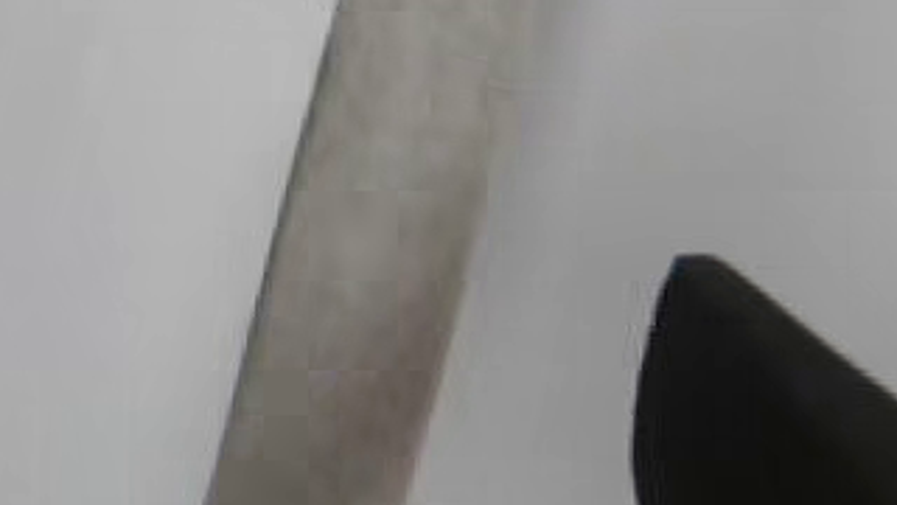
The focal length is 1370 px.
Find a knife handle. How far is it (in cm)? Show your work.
Pixel: (407, 150)
Edge pixels: (335, 20), (521, 72)
Span in pixels = √((521 - 335)² + (72 - 20)²) = 193 px
Real span ≈ 1.8 cm
Distance = focal length × real span / span in pixels = 1370 × 1.8 / 193 = 12.8 cm
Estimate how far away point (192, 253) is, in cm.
27.9
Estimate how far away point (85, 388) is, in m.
0.285
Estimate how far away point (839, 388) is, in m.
0.095
